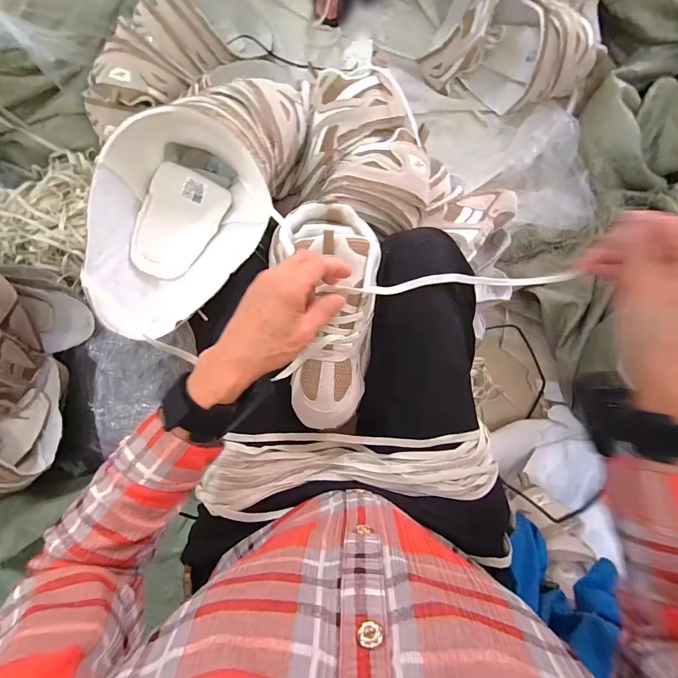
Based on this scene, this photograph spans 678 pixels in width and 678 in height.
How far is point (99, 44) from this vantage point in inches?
28.18

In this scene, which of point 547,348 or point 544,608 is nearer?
point 544,608

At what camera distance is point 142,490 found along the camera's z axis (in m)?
0.264

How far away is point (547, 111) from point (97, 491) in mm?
953

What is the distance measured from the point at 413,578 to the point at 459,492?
187 millimetres

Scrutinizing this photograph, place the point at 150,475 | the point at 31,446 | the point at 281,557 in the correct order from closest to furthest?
the point at 281,557 < the point at 150,475 < the point at 31,446

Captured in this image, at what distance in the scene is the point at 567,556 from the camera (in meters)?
0.585

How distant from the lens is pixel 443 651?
0.557 feet

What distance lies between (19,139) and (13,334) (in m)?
0.521

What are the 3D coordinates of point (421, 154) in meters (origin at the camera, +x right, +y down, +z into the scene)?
(0.105, -0.238, 0.449)

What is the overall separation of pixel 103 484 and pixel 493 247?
65.9 cm

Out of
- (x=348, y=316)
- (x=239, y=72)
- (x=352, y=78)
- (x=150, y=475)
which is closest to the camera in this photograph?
(x=150, y=475)

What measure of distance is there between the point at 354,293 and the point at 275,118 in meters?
0.265

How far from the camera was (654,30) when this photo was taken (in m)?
0.672

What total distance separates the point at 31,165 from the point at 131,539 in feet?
3.181

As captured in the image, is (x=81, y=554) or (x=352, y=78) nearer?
(x=81, y=554)

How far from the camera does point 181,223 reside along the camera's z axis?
1.316ft

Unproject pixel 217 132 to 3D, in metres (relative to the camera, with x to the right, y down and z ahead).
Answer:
(-0.129, -0.220, 0.364)

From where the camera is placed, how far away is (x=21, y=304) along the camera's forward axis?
0.575 m

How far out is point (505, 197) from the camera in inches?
23.21

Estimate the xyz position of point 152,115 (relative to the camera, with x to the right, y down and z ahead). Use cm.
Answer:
(-18.5, -22.2, 33.8)

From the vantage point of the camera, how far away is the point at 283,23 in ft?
2.888

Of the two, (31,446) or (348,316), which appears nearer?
(348,316)
